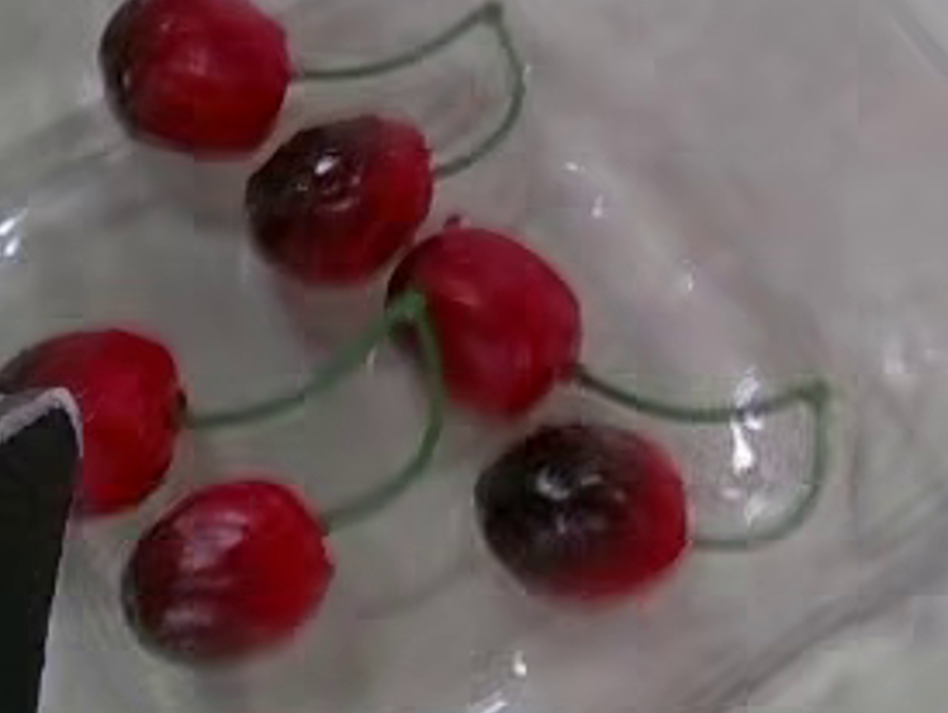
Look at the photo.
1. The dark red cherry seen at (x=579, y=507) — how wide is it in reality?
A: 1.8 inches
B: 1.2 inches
B
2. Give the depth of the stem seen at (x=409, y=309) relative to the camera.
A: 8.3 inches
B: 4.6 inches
A
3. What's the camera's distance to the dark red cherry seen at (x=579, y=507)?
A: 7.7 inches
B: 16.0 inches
A
